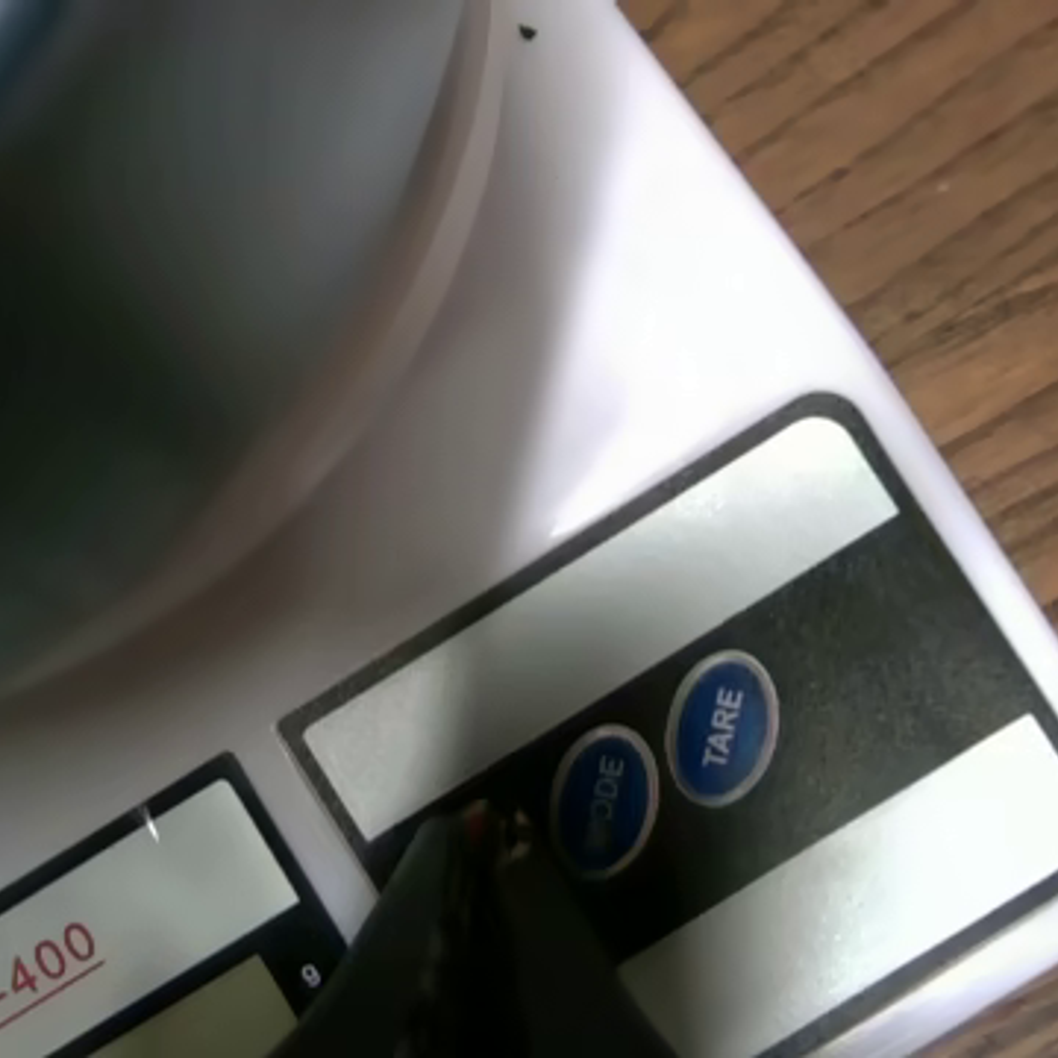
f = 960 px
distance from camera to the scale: 10 centimetres.
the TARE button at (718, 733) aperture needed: 1 centimetre.
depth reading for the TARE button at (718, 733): 10 centimetres.
